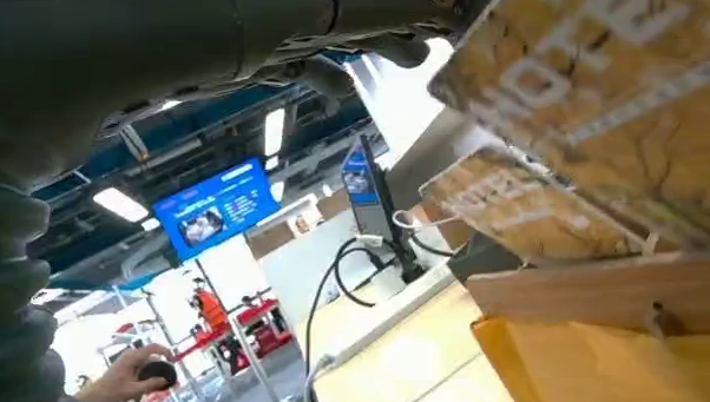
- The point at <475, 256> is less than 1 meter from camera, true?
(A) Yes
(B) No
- A
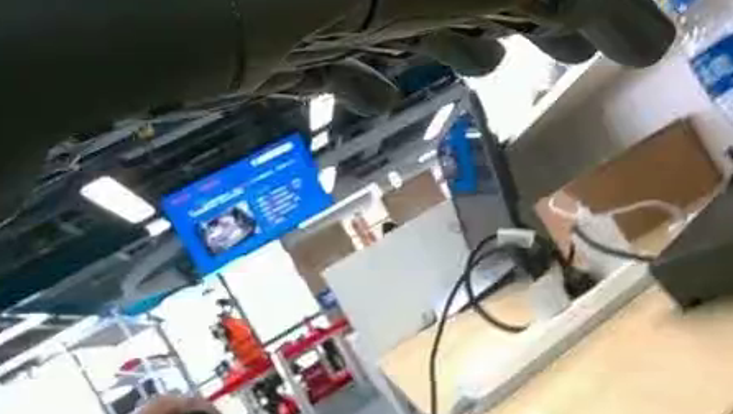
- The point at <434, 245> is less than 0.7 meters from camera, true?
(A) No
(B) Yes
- A
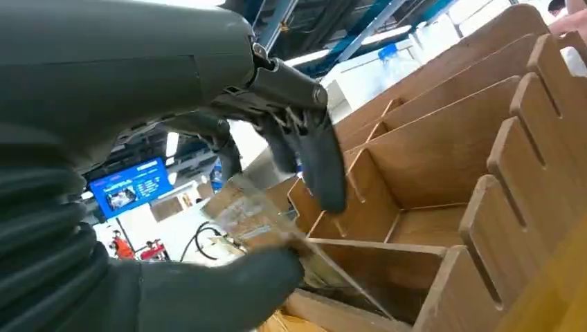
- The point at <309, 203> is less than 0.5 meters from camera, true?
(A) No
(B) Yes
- B
